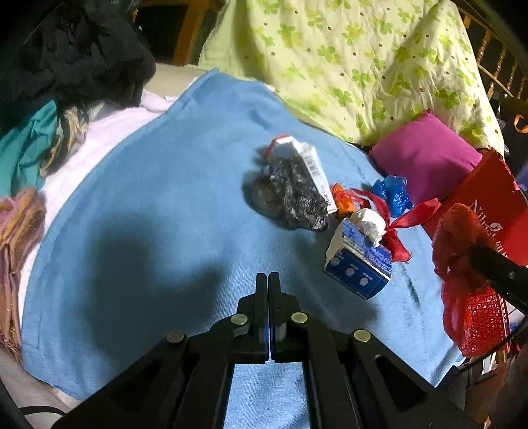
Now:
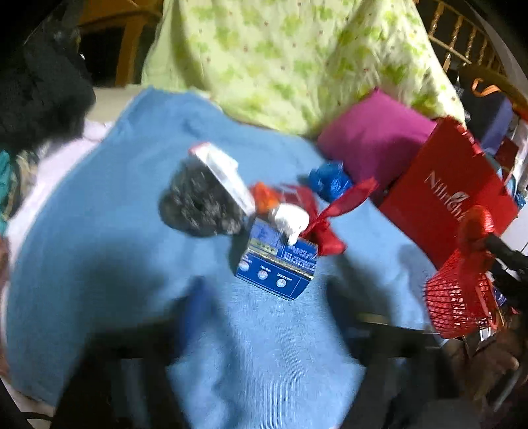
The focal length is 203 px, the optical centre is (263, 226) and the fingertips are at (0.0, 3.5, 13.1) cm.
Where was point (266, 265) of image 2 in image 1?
[355, 263]
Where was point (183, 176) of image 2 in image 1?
[282, 164]
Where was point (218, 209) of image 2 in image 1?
[309, 203]
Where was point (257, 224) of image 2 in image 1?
[346, 223]
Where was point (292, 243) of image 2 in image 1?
[376, 246]
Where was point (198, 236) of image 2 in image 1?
[285, 227]
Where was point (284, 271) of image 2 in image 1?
[369, 270]
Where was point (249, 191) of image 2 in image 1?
[330, 191]
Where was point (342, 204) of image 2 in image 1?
[410, 217]
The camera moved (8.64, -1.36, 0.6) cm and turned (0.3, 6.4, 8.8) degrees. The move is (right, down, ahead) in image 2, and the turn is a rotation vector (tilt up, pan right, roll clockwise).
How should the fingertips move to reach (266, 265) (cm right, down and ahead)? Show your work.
Same point in image 1: (355, 263)
Lens distortion: too large to triangulate
Depth by eye ≈ 22.3 cm
Right of the camera = (x - centre x) × depth / focal length = (266 - 263) × 22.3 / 203 = 0.3 cm
Down from the camera = (y - centre y) × depth / focal length = (265 - 226) × 22.3 / 203 = 4.3 cm
Offset = (right, down, depth) - fingertips = (0.3, 4.3, 22.3) - (0.0, 3.5, 13.1) = (0.3, 0.8, 9.2) cm
If I closed now, would that point be between the fingertips? no
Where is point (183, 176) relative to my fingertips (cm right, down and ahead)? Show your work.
Same point in image 1: (282, 164)
Lens distortion: too large to triangulate
Depth by eye ≈ 24.4 cm
Right of the camera ≈ -10.5 cm
Down from the camera ≈ -6.5 cm
Offset = (right, down, depth) - fingertips = (-10.5, -6.5, 24.4) - (0.0, 3.5, 13.1) = (-10.5, -10.0, 11.3) cm
If I closed now, would that point be between the fingertips? no
